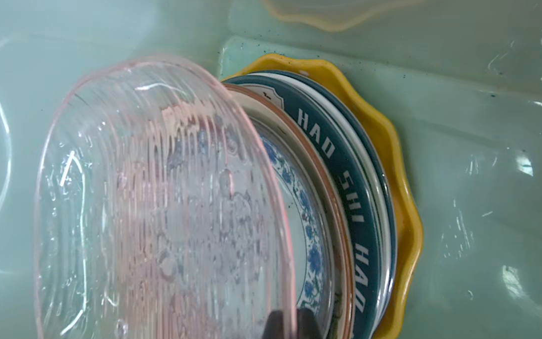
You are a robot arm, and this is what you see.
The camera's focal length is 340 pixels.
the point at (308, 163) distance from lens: 0.161m
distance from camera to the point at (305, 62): 0.197m
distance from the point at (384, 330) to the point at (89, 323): 0.145m
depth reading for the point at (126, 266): 0.161m
